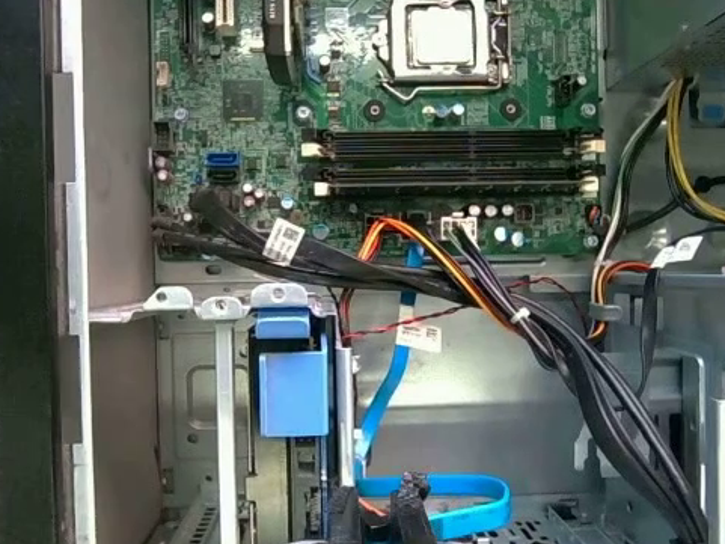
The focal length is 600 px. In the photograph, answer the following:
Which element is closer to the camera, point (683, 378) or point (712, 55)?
point (712, 55)

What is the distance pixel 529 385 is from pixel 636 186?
128mm

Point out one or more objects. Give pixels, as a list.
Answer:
- blue SATA cable (475,519)

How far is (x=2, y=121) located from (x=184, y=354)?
0.632 feet

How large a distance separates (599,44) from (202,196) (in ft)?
0.769

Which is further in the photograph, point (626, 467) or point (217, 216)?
point (217, 216)

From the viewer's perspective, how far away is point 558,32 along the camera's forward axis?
33.4 cm

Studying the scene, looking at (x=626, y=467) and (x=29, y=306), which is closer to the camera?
(x=29, y=306)

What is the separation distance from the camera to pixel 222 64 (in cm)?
32.1

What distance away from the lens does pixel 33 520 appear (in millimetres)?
162

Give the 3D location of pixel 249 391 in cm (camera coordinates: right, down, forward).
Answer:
(-3.6, 3.8, 18.7)

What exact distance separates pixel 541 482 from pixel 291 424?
0.731ft

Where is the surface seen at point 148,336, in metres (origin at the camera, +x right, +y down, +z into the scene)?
(-0.115, 0.035, 0.317)

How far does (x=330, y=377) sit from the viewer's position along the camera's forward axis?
0.627 feet

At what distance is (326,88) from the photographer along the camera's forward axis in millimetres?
325

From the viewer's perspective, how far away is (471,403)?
348mm

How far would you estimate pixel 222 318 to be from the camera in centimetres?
18.1

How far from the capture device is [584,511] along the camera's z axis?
1.132 ft
